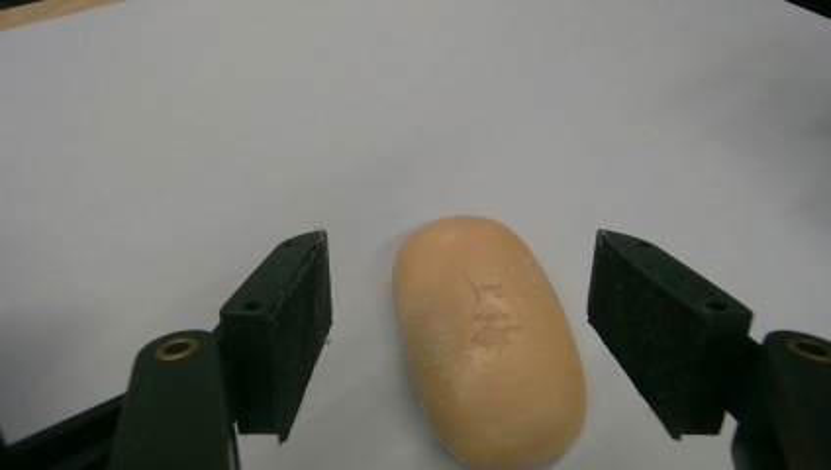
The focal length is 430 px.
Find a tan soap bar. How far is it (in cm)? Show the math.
Pixel: (487, 337)
Opposite edges: (408, 365), (567, 319)
Apparent span = √((567 − 408)² + (365 − 319)²) = 166 px
Real span ≈ 5.6 cm
Depth = focal length × real span ÷ apparent span = 430 × 5.6 ÷ 166 = 14.5 cm
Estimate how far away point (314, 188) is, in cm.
20.2
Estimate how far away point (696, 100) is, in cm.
25.0
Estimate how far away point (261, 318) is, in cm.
6.6
